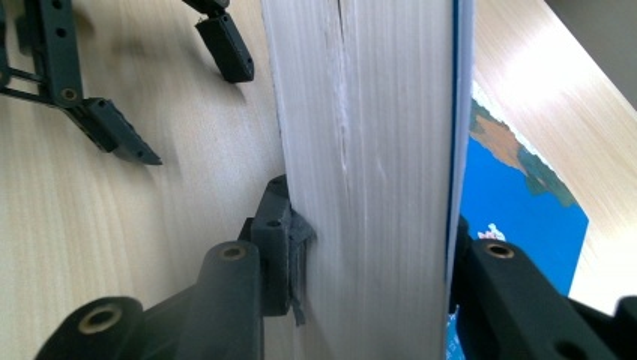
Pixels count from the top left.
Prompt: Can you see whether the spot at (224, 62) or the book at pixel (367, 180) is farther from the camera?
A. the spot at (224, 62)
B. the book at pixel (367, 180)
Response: A. the spot at (224, 62)

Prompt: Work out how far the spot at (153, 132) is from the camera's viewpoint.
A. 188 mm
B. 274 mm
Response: A. 188 mm

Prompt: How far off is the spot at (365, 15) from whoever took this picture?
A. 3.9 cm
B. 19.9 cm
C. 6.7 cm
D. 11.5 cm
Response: C. 6.7 cm

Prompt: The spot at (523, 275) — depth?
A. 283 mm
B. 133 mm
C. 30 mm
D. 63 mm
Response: D. 63 mm

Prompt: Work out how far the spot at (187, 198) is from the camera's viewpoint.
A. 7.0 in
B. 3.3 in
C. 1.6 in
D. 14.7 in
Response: A. 7.0 in

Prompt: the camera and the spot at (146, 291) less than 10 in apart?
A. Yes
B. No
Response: A. Yes

